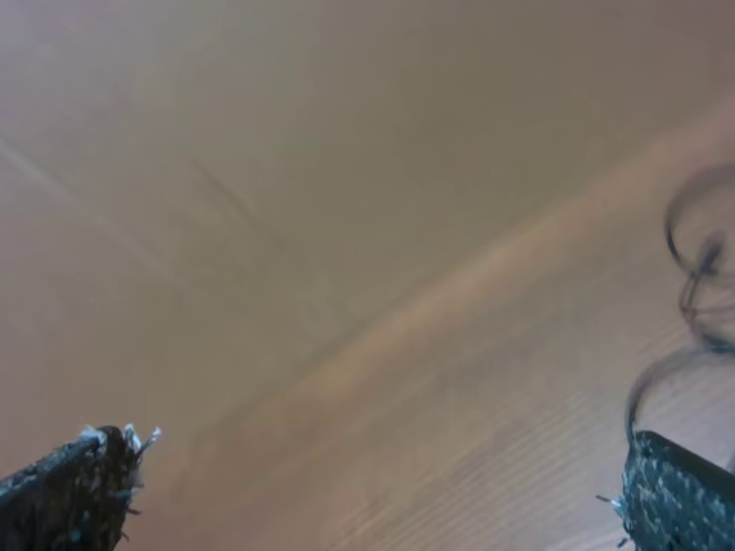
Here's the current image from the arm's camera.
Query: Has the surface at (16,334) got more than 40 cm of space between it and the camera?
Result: yep
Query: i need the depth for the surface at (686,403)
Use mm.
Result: Looks like 411 mm.
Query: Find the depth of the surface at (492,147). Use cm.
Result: Depth: 59.4 cm.
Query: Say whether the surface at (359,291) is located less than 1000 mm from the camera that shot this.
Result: yep
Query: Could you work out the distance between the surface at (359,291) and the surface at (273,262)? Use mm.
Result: roughly 125 mm
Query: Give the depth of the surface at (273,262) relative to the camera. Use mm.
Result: 648 mm or so.
